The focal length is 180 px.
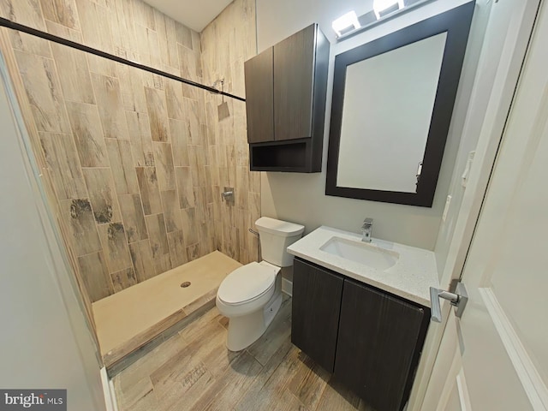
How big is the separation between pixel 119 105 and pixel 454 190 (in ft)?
7.97

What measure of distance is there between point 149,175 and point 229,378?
1.83m

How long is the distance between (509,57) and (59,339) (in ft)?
4.66

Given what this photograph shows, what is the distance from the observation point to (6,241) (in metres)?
0.40

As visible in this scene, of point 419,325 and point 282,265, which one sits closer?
point 419,325

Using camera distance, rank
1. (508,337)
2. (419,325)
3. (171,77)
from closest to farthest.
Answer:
(508,337)
(419,325)
(171,77)

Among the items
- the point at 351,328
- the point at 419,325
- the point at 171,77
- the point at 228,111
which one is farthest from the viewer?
the point at 228,111

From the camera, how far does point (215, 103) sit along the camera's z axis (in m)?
2.00

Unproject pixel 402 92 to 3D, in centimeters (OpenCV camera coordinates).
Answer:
(72, -63, 102)

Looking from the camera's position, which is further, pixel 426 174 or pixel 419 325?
pixel 426 174

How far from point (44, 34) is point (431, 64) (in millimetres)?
1835

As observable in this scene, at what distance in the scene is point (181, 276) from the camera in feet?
6.79

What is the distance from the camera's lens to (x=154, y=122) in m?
1.79

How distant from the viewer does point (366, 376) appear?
3.05ft

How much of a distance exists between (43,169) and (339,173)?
1846 mm

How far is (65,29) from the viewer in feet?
4.35

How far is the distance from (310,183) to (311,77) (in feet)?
2.32

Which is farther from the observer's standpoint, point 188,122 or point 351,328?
point 188,122

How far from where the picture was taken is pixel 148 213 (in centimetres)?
189

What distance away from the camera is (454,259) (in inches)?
21.7

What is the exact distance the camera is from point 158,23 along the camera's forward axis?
66.8 inches

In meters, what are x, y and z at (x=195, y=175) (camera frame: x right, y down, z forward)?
(-0.93, -0.35, 2.16)

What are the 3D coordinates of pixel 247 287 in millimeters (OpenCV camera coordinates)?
(-188, 588, 1314)
